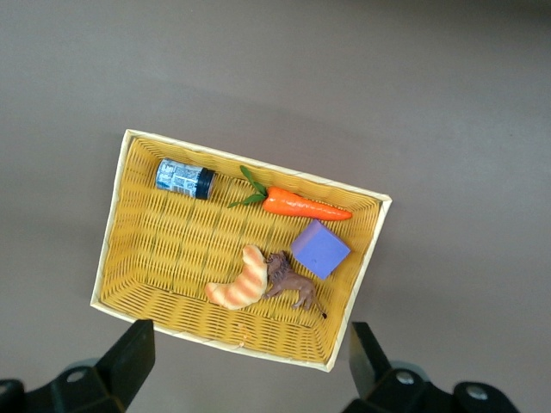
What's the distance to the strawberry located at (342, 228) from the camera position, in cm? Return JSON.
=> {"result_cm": null}
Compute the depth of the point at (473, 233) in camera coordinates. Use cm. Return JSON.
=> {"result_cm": 54.6}
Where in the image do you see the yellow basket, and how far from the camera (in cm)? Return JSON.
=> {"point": [164, 249], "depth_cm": 54.8}
